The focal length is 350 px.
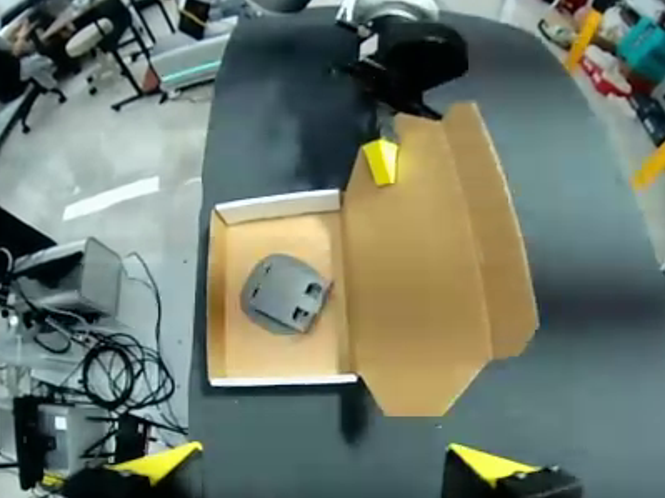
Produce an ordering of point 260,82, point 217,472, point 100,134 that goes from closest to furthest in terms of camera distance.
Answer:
1. point 217,472
2. point 260,82
3. point 100,134

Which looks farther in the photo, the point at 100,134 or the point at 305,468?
the point at 100,134

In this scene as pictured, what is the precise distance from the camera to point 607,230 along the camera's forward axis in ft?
1.345

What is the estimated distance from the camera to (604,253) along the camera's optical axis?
1.294ft

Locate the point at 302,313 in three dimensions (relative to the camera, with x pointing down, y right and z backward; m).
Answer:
(0.067, -0.031, -0.355)

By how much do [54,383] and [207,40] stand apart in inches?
61.96

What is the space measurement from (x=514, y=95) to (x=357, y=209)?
413mm

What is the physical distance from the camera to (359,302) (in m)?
0.331

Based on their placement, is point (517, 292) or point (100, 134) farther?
point (100, 134)

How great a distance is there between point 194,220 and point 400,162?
1159 mm

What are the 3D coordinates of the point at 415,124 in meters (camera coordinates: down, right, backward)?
(-0.112, 0.072, -0.288)

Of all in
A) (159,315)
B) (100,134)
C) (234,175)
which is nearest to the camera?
(234,175)

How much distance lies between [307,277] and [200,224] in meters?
0.165

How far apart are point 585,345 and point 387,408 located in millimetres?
286

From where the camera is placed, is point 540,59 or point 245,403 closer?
point 245,403

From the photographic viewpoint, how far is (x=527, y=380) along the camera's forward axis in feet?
1.087

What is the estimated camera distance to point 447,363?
0.227 metres

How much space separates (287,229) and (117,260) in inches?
39.45

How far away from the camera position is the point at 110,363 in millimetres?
951

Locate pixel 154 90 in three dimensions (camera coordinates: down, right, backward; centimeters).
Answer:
(-94.8, -97.2, -165.4)

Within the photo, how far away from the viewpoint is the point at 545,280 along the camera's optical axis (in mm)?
379

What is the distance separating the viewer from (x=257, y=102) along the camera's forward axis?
1.669ft

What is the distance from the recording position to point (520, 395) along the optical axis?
325 mm
